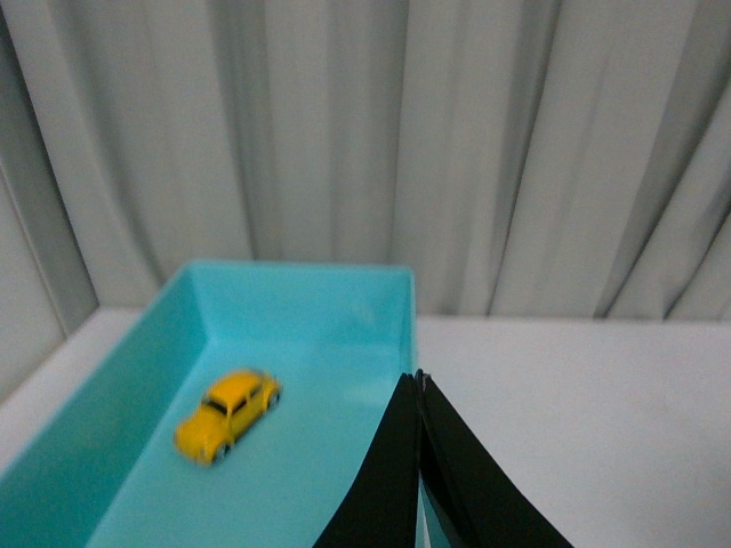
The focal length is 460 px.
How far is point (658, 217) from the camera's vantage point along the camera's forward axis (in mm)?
493

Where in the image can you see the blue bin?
(298, 281)

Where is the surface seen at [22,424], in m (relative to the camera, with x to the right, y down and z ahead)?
(-0.319, 0.134, 0.420)

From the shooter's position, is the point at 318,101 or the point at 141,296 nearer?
the point at 318,101

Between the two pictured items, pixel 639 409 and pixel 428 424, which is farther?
pixel 639 409

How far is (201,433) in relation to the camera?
36.8cm

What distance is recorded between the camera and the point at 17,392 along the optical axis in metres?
0.457

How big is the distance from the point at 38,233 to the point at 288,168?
0.899 ft

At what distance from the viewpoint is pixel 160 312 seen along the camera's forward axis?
417mm

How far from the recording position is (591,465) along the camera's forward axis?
0.389m

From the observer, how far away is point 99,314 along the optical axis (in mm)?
570

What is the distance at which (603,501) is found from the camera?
1.178 feet

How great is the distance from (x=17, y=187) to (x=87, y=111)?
0.107 meters

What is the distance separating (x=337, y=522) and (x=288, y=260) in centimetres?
48.1

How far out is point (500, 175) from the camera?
472mm

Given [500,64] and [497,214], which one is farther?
[497,214]

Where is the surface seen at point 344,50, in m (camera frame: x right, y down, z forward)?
(-0.019, -0.207, 0.409)

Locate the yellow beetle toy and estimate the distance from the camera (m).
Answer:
(227, 414), 0.378 m

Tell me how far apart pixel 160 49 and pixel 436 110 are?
25.4 cm
